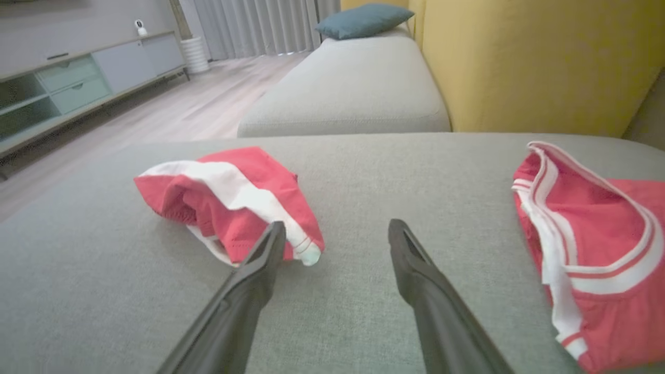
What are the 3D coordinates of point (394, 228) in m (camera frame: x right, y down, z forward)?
(0.024, 0.008, 0.100)

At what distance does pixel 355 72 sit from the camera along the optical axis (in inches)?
31.11

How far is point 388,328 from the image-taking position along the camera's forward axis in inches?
7.50

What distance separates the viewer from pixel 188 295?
0.232 m

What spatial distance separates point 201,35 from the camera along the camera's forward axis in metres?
3.477

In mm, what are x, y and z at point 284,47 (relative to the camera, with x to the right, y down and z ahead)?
(-647, -2186, 3431)

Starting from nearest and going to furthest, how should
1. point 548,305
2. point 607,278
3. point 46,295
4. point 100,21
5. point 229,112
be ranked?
point 607,278, point 548,305, point 46,295, point 229,112, point 100,21

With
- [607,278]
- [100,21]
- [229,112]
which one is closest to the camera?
[607,278]

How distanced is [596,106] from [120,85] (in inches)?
114.32

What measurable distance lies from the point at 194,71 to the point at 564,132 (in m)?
3.622

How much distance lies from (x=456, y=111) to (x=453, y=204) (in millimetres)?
427

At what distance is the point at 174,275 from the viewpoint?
0.250 metres

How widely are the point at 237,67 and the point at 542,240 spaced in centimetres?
361.6

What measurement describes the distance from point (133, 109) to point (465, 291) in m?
2.886

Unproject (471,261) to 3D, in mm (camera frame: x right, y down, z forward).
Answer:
(120, 46, 220)

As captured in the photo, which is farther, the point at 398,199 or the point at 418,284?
the point at 398,199

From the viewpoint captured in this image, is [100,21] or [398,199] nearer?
[398,199]

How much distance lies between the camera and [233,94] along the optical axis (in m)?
2.137

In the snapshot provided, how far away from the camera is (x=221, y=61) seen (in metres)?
3.573

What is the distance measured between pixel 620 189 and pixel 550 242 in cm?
10.7

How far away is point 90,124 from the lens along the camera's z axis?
2.031 meters

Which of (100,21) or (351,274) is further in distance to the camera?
(100,21)

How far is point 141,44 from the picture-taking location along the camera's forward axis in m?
2.217
